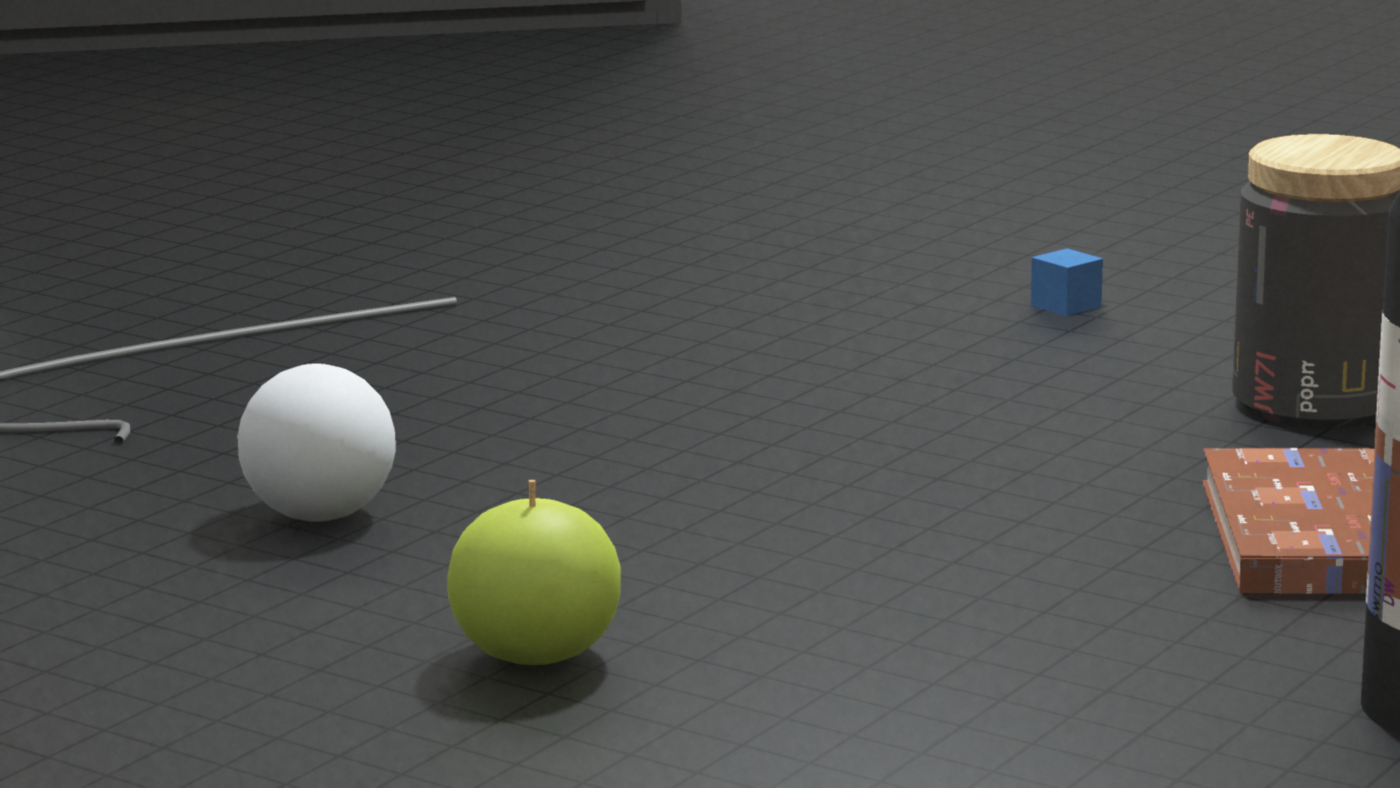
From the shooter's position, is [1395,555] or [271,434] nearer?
[1395,555]

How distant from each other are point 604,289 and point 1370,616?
0.64m

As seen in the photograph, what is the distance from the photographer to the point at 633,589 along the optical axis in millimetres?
1363

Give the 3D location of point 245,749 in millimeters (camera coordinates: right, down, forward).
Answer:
(-163, 128, 1215)

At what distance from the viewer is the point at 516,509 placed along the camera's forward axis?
127.6cm

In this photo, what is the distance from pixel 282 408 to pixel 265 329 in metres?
0.30

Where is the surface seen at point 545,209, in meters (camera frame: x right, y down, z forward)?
(-0.088, -0.106, 1.939)

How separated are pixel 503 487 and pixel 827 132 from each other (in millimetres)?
684

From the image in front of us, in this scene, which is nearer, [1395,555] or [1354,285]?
[1395,555]

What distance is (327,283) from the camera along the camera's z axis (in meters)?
1.79

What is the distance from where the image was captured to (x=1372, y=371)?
1543 mm

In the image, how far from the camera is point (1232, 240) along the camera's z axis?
186.4 cm

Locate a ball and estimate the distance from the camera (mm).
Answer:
(316, 442), 1404 mm

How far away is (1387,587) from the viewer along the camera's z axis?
3.973 feet

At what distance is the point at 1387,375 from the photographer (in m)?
1.20

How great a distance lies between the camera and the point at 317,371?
142.4 cm

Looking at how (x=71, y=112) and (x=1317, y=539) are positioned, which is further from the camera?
(x=71, y=112)

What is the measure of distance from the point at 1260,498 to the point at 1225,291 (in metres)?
0.37

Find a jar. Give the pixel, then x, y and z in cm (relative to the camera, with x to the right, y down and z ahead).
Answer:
(1313, 278), at (27.6, -5.2, 152.6)
